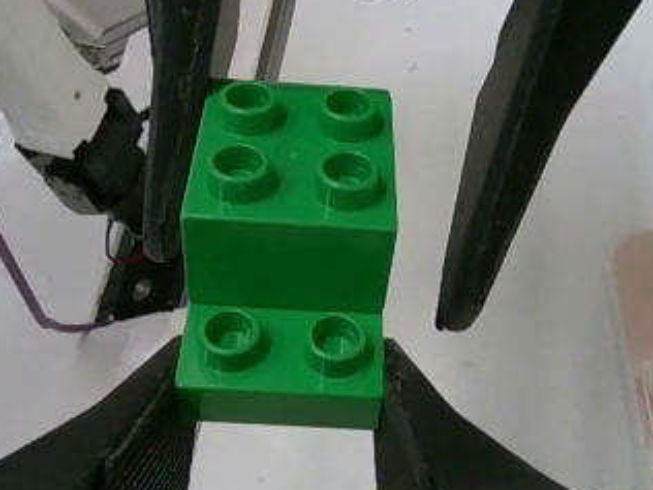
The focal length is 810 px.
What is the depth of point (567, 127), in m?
0.50
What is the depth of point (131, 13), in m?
0.97
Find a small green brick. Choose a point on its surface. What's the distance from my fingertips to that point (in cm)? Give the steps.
Where the fingertips would meet: at (286, 356), depth ~ 14.9 cm
Small green brick: at (253, 366), depth ~ 12.3 cm
Ahead = object depth - fingertip depth = 12.3 - 14.9 = -2.6 cm
Right of the fingertips ~ -0.4 cm
Down from the fingertips ~ -0.1 cm
Total distance = sqrt(ahead**2 + right**2 + down**2) = sqrt((-2.6)**2 + (-0.4)**2 + (-0.1)**2) = 2.6 cm
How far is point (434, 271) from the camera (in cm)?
50.6
